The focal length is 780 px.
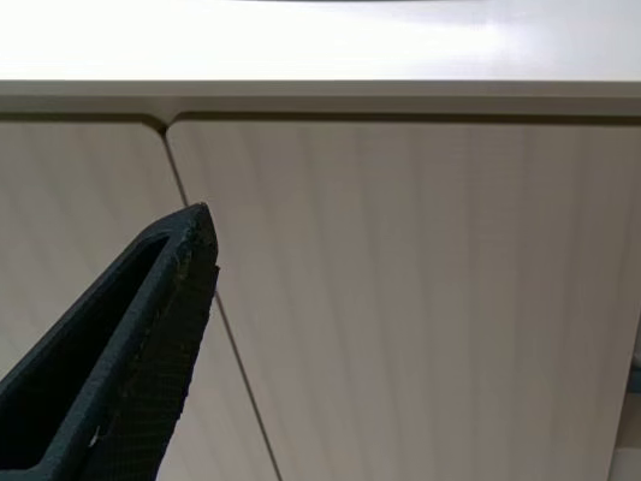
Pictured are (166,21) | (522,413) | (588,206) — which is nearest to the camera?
(588,206)

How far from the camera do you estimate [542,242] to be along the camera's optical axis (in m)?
0.667

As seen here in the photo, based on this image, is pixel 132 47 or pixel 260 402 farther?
pixel 260 402

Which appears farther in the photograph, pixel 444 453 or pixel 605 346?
pixel 444 453

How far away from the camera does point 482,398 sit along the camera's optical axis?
0.828 m

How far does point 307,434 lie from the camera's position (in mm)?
935

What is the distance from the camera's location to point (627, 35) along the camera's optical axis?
0.611 metres

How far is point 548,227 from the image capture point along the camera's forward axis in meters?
0.656

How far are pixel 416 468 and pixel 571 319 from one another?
323 millimetres

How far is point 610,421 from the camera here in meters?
0.818

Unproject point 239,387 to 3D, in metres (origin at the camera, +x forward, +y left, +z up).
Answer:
(0.894, 0.085, -0.163)

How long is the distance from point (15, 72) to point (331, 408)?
0.460 metres

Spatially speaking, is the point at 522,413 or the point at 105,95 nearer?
the point at 105,95

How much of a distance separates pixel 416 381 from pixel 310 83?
36.0 cm

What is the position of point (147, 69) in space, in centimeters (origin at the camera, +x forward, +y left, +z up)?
(66.1, 13.4, 13.7)

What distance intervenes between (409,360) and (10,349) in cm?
43.6

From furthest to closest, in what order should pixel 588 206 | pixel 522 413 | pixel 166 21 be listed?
pixel 522 413 → pixel 166 21 → pixel 588 206

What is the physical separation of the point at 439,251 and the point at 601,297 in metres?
0.159

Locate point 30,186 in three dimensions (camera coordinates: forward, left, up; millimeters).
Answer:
(741, 249, 47)

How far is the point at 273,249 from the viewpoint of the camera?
738mm

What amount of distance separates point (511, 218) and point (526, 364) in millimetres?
196

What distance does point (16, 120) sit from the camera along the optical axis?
69.3 cm

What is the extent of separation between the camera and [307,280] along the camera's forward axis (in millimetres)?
756
